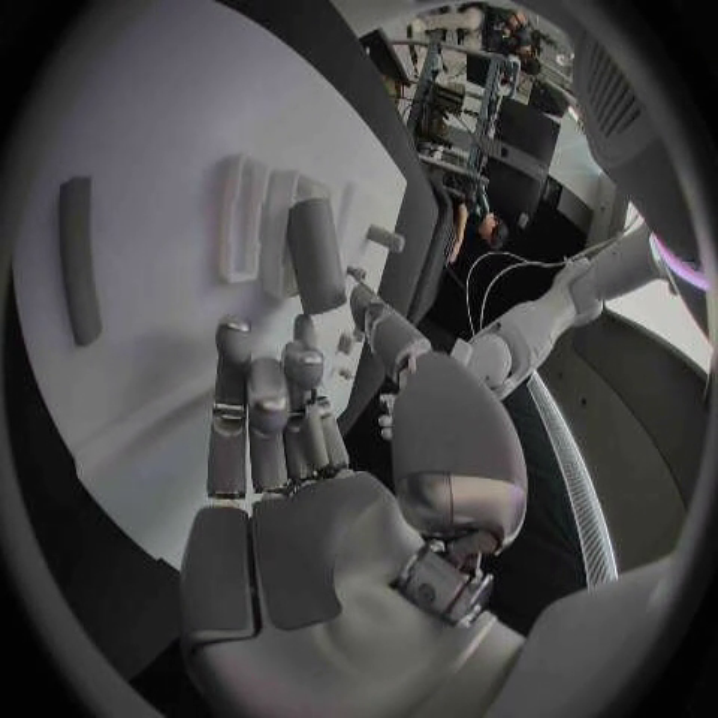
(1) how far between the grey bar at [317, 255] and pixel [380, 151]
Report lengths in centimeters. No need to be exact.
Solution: About 16 centimetres.
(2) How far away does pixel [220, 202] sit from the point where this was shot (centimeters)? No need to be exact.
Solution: About 8 centimetres.
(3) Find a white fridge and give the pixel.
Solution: This image doesn't seem to have a white fridge in it.
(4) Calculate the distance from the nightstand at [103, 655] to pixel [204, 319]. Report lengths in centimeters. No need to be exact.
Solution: The camera can't see the nightstand from here.
